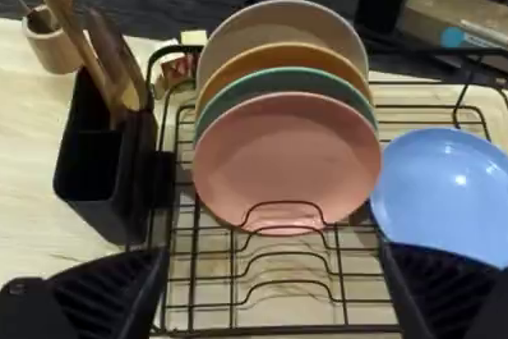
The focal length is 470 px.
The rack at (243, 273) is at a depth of 0.48 m.
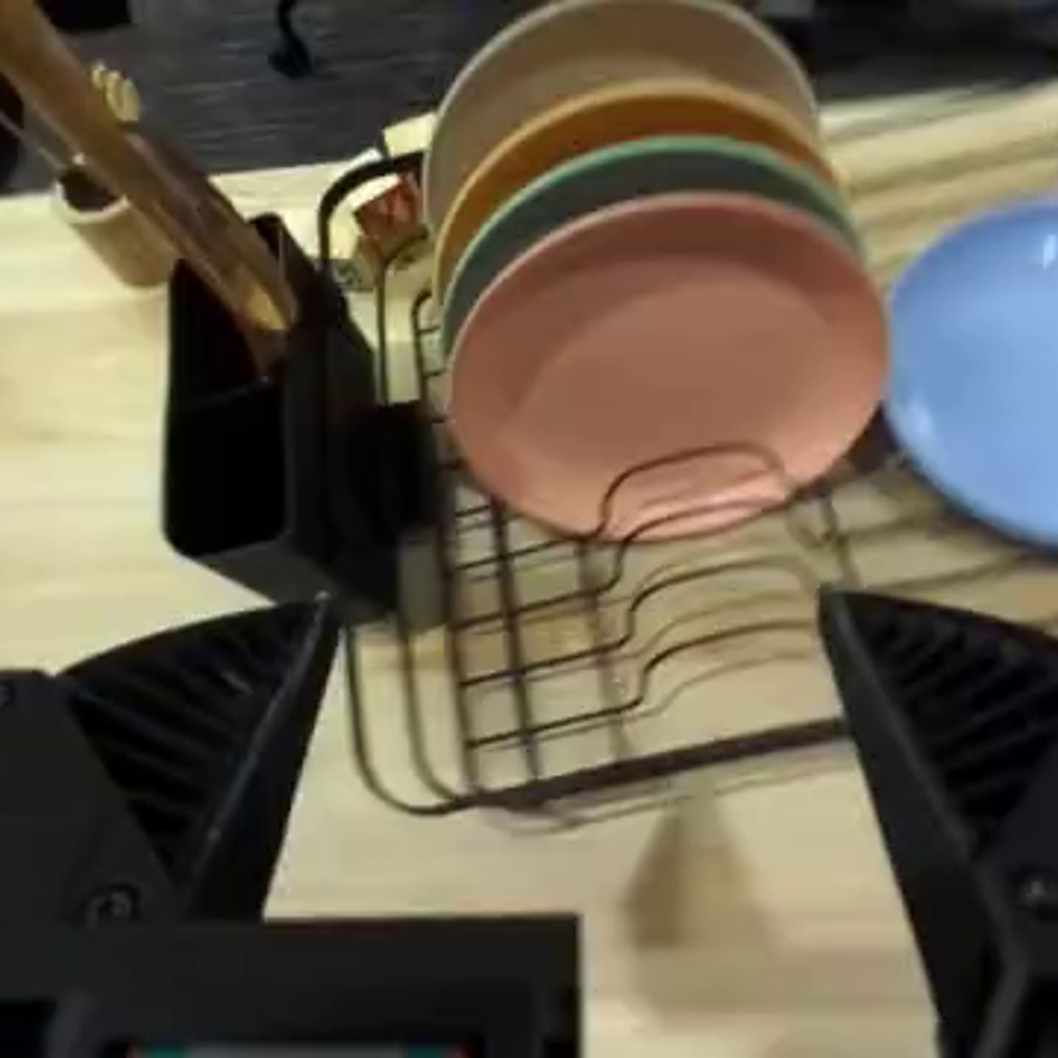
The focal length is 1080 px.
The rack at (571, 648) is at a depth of 0.48 m.
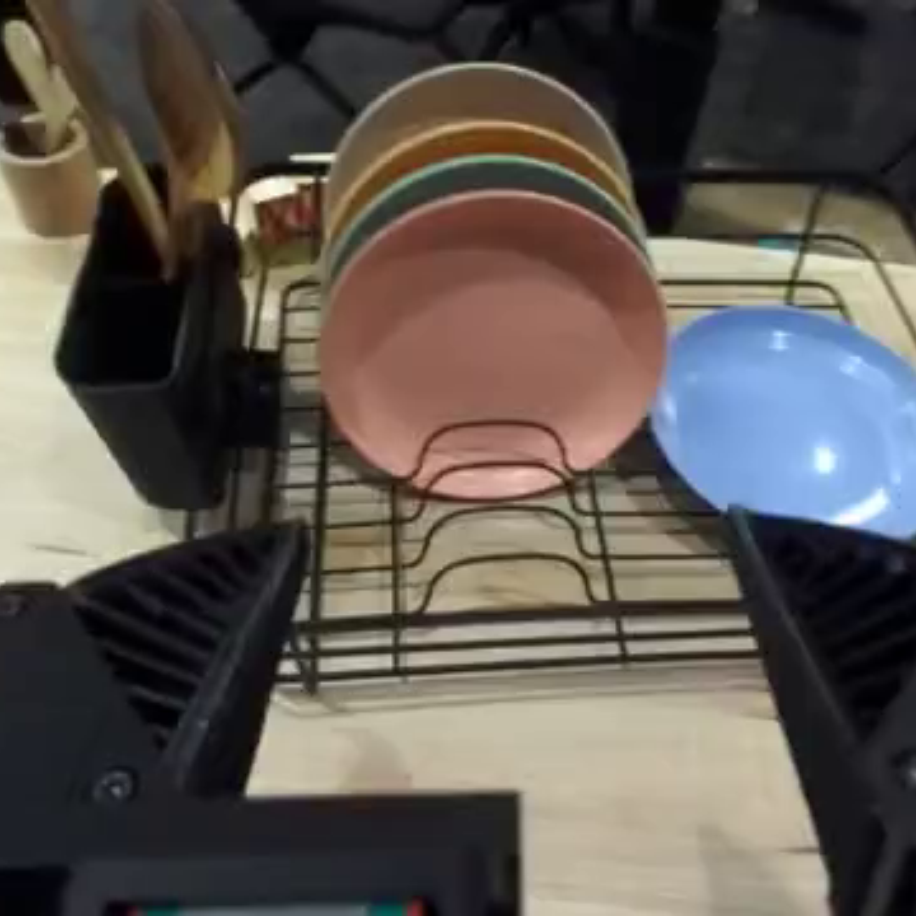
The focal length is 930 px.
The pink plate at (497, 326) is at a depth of 0.47 m.
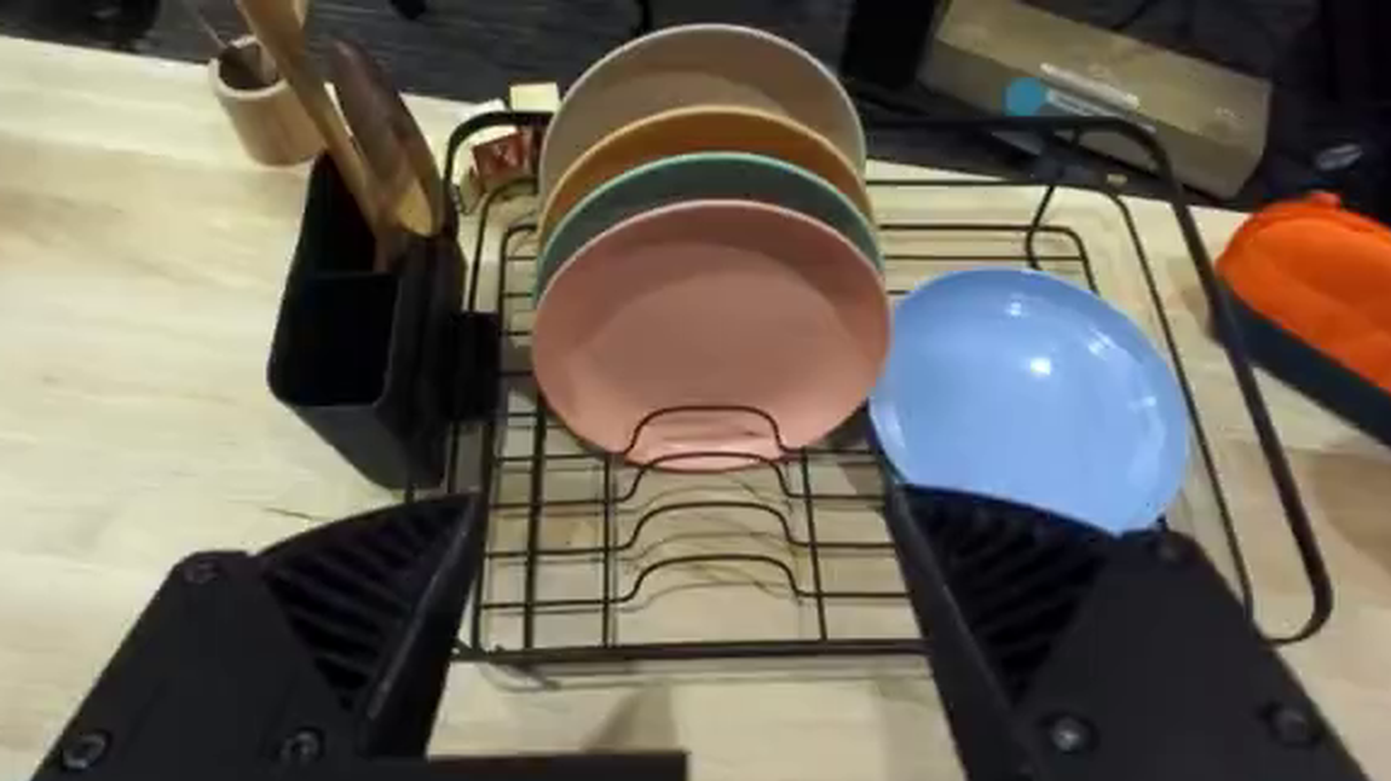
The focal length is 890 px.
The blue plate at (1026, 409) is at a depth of 0.51 m.
